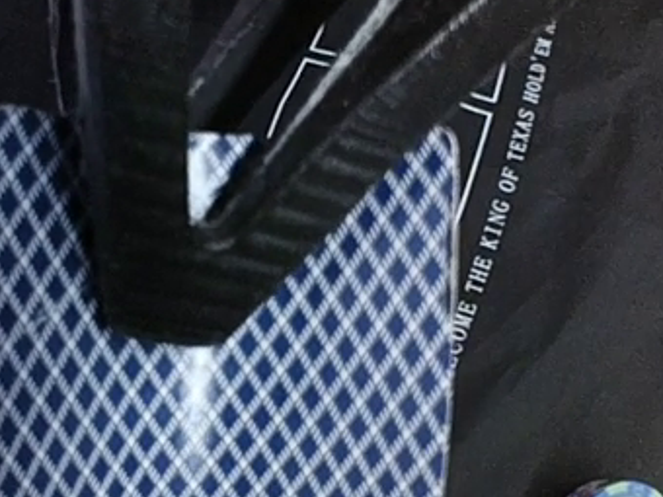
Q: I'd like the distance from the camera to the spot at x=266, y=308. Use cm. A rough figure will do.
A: 8cm
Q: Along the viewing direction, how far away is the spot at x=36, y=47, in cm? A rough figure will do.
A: 34cm
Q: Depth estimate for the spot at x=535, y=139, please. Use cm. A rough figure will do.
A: 30cm
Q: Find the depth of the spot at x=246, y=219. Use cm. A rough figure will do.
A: 7cm
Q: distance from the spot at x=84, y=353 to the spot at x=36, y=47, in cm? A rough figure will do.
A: 33cm
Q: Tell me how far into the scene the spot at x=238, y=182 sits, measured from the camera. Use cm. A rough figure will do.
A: 7cm
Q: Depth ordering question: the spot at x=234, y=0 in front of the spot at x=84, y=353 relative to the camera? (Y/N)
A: N
